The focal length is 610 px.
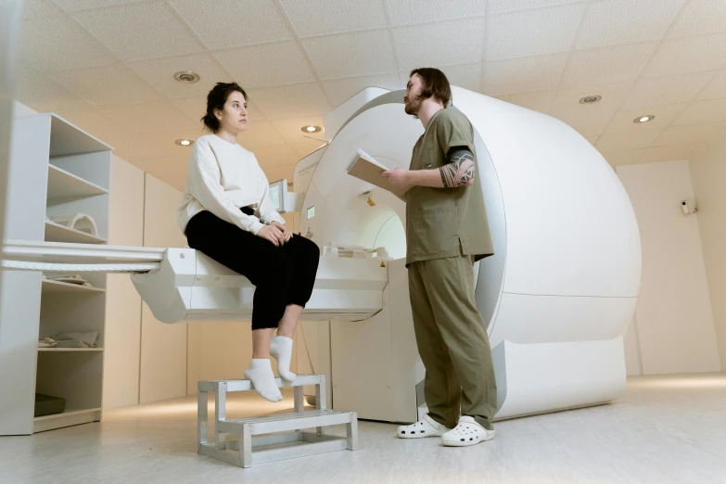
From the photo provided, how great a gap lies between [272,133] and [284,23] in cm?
164

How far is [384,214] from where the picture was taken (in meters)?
3.06

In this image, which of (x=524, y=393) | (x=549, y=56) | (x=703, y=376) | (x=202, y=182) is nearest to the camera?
(x=202, y=182)

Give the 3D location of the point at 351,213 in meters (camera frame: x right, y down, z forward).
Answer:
(-0.06, -0.14, 3.04)

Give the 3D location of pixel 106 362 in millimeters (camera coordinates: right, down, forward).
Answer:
(-1925, 900, 4543)

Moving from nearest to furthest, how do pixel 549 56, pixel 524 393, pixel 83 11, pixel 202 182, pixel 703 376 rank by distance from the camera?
pixel 202 182 → pixel 524 393 → pixel 83 11 → pixel 549 56 → pixel 703 376

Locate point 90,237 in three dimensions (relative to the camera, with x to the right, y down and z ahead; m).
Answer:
(-1.49, -0.02, 3.31)

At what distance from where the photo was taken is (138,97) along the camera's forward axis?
13.3 ft

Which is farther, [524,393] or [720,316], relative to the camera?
[720,316]

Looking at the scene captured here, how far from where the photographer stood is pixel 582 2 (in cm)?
321

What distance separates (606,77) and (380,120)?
1.98m

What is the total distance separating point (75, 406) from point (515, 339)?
8.06ft

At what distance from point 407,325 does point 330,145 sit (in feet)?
4.03

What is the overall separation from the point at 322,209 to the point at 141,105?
5.83 ft

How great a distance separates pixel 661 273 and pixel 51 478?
5.61 m

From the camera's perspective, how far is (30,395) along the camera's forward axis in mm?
2826

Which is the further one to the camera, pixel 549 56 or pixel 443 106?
pixel 549 56

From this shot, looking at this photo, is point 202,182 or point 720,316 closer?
point 202,182

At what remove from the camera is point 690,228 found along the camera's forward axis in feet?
19.3

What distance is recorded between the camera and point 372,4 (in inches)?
125

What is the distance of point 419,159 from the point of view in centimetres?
230

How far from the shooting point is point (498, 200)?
8.07ft

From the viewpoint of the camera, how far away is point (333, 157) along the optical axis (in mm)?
3248
